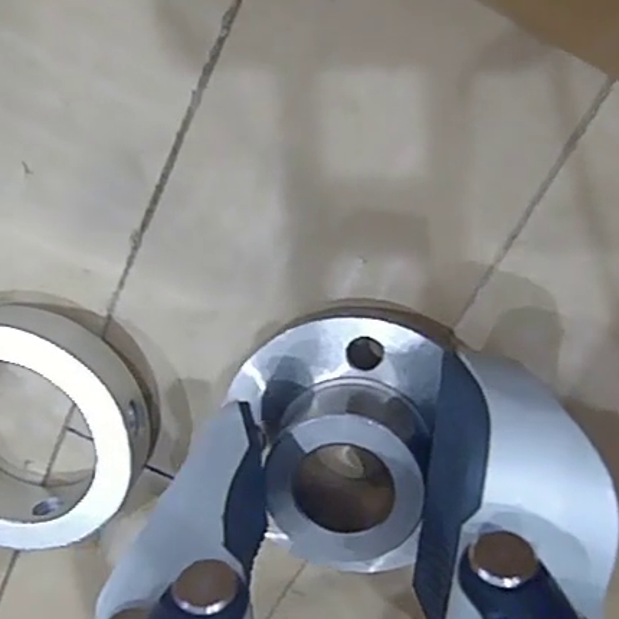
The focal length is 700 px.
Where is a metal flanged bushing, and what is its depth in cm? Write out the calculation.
Location: (344, 387)
Endpoints: (310, 562), (345, 311)
Span in the image = √((345 - 310)² + (562 - 311)²) = 253 px
True span ≈ 4.9 cm
Distance = focal length · true span / span in the image = 700 · 4.9 / 253 = 13.6 cm
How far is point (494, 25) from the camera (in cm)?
12.0
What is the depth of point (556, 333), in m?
0.139
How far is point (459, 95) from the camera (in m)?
0.124
